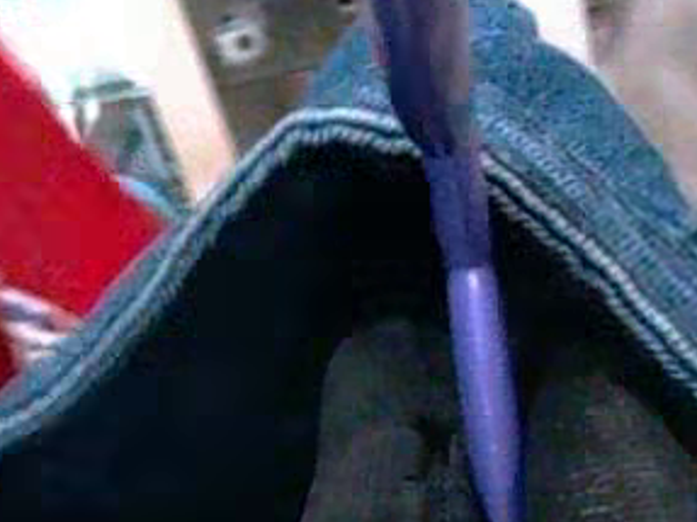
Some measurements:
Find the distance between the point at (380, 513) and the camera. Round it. 6cm
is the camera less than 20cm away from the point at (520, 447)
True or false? true
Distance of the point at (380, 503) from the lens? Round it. 6cm
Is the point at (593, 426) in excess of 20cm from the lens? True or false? false
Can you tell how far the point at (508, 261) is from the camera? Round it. 8cm
